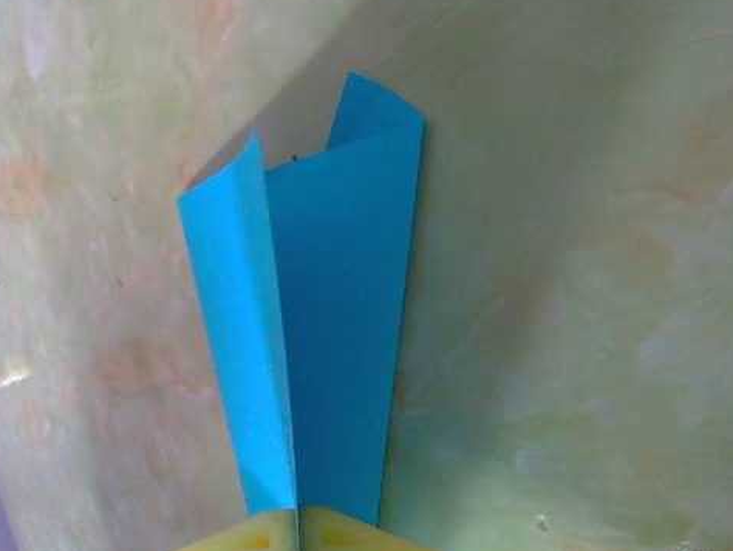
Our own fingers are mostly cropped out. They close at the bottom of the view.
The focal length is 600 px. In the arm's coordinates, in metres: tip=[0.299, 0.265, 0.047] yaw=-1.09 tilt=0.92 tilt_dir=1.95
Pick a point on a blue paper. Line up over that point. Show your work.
Blue paper: at (300, 245)
Where the gripper would land: (439, 455)
Offset right in the picture ~ -0.023 m
Offset up in the picture ~ 0.038 m
Picture right, in the arm's axes = (cos(yaw), sin(yaw)) = (cos(-1.09), sin(-1.09)) = (0.462, -0.887)
Picture up, in the arm's axes = (-sin(yaw), cos(yaw)) = (0.887, 0.462)
Move = offset right * picture right + offset up * picture up = -0.023 * (0.462, -0.887) + 0.038 * (0.887, 0.462) = (0.023, 0.038) m
Target = tip + move = (0.299, 0.265) + (0.023, 0.038) = (0.322, 0.303) m
Distance to move = sqrt(0.023**2 + 0.038**2) = 0.044 m
Already lined up (within 0.02 m)? 0.044 >= 0.02, so no
